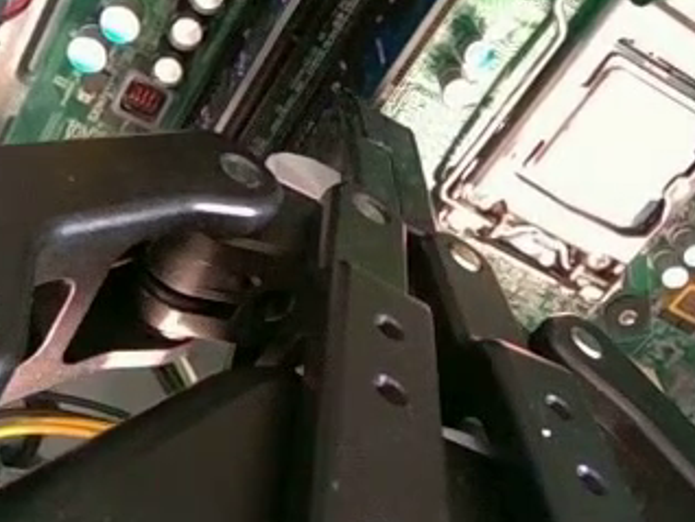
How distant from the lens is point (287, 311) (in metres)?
0.111

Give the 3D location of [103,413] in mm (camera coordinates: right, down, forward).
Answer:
(-61, 38, 214)

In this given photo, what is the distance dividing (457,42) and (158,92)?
0.208 ft

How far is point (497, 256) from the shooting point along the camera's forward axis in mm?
210

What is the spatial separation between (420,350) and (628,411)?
35 mm

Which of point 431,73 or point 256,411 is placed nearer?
point 256,411

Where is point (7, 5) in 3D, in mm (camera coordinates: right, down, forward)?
(-74, -55, 181)

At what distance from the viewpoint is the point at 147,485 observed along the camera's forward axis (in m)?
0.072

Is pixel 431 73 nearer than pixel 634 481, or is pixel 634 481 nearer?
pixel 634 481

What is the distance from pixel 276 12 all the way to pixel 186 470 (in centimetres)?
10.6

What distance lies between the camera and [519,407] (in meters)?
0.096

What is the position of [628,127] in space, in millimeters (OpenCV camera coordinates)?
(60, -29, 189)

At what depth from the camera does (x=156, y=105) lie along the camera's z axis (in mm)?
179

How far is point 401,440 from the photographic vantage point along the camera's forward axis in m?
0.081

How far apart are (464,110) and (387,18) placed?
32mm

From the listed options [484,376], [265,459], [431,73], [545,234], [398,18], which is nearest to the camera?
[265,459]

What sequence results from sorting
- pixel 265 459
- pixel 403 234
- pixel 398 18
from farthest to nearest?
pixel 398 18 → pixel 403 234 → pixel 265 459

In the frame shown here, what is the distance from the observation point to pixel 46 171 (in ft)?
0.310

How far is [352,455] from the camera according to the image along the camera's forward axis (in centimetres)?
7.6

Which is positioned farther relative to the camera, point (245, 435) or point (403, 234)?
point (403, 234)

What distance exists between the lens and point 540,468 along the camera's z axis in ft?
0.287

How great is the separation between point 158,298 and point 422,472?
49mm
